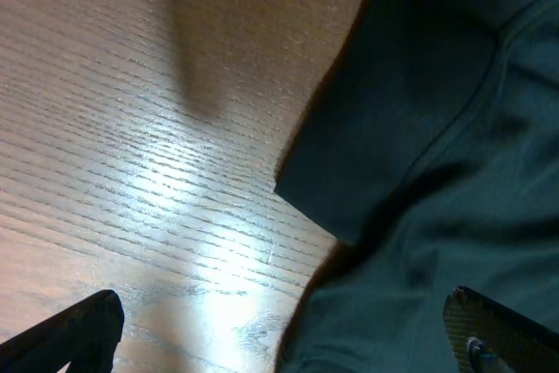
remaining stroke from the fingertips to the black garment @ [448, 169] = 4.0 in.
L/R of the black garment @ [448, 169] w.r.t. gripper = Right.
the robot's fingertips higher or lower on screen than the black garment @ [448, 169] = Lower.
